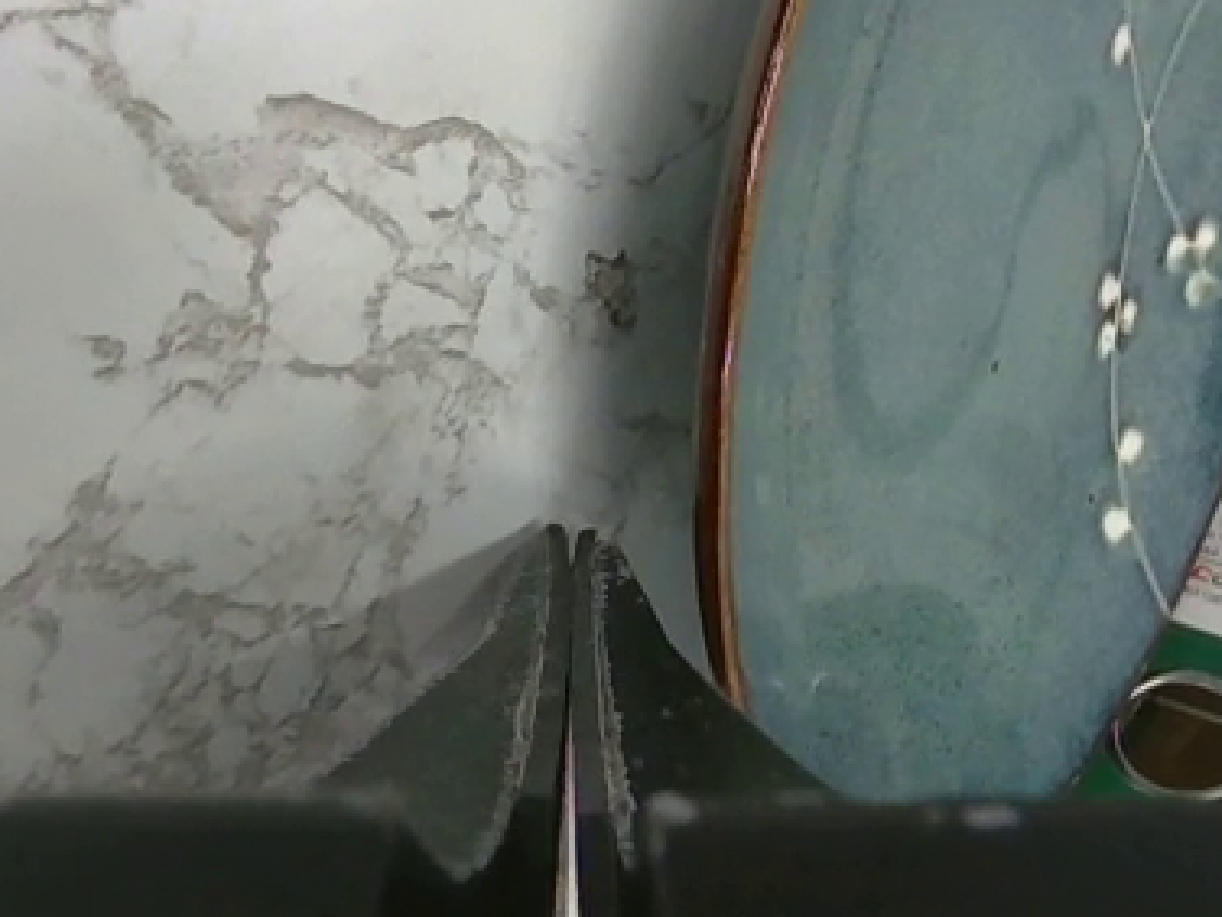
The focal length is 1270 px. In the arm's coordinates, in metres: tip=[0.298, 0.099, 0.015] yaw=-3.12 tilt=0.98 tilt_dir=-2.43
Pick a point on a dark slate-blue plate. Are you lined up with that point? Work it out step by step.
Dark slate-blue plate: at (989, 307)
Where the gripper would land if lowered vertically: (572, 583)
Error right in the picture ~ 0.101 m
Error up in the picture ~ 0.016 m
Picture right, in the arm's axes = (cos(yaw), sin(yaw)) = (cos(-3.12), sin(-3.12)) = (-1.000, -0.022)
Picture up, in the arm's axes = (-sin(yaw), cos(yaw)) = (0.022, -1.000)
Move = error right * picture right + error up * picture up = 0.101 * (-1.000, -0.022) + 0.016 * (0.022, -1.000) = (-0.101, -0.018) m
New position = tip + move = (0.298, 0.099) + (-0.101, -0.018) = (0.197, 0.081) m
Length of the move = sqrt((-0.101)**2 + (-0.018)**2) = 0.103 m
Lined up (within 0.02 m)? 0.103 >= 0.02, so no
